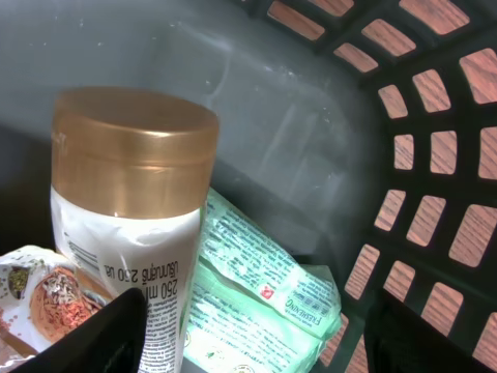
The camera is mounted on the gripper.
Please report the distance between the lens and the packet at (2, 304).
about 115mm
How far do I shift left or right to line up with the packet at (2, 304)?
85mm to the left
